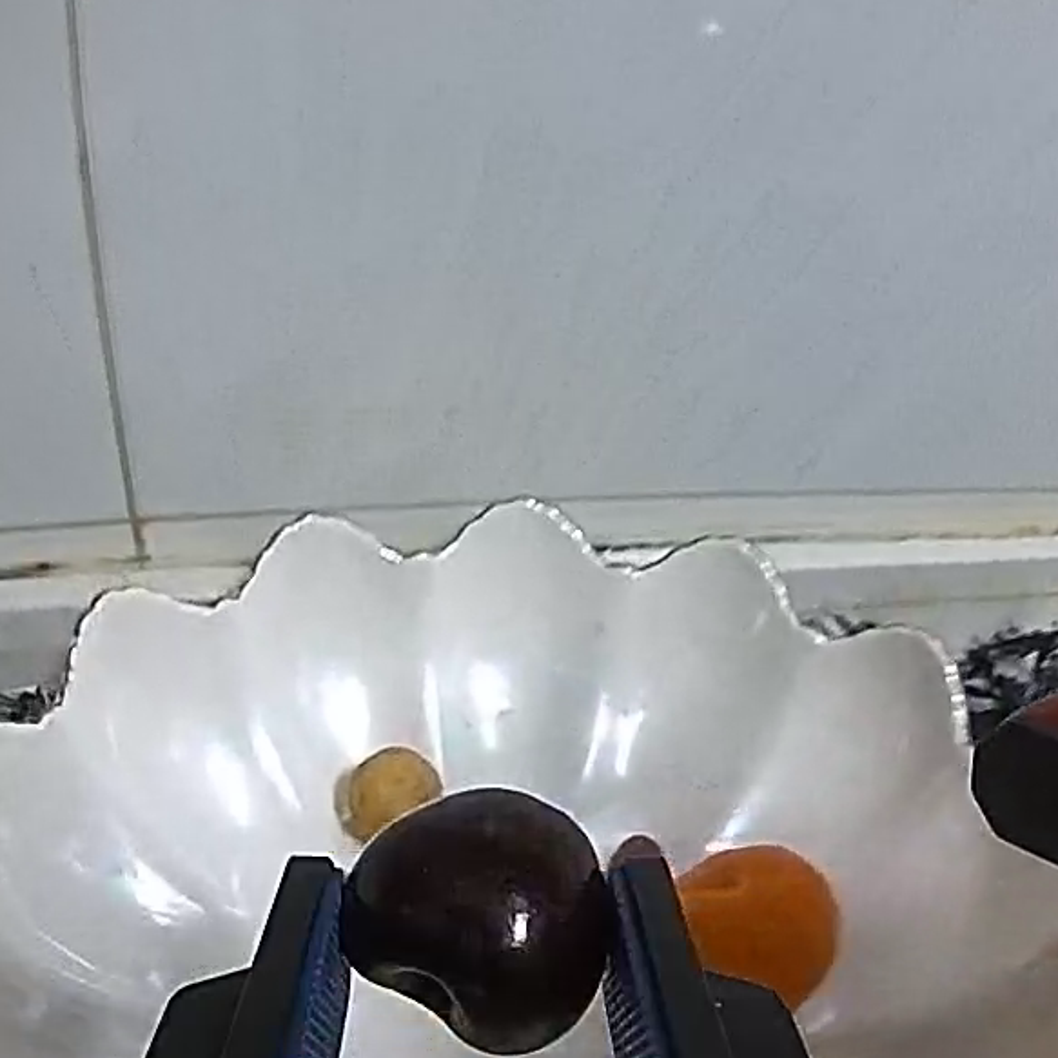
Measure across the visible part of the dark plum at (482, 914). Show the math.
Actual span ~ 2.5 cm
Opposite edges: (426, 1007), (550, 806)
Span in pixels = sqrt((550 - 426)**2 + (1007 - 806)**2) = 236 px
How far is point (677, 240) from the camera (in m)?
0.299
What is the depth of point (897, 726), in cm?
29.1
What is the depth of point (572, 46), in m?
0.260
